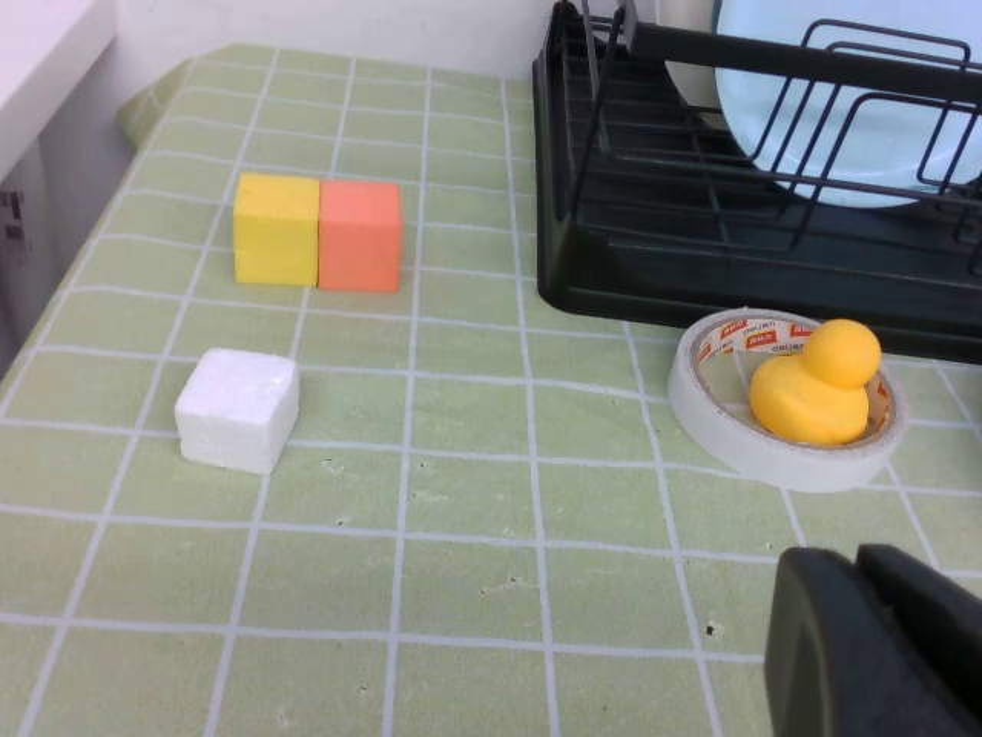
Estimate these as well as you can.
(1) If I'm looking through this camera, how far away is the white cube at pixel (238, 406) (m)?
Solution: Its depth is about 0.334 m.
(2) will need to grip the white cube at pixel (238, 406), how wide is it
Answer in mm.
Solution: Something like 45 mm.
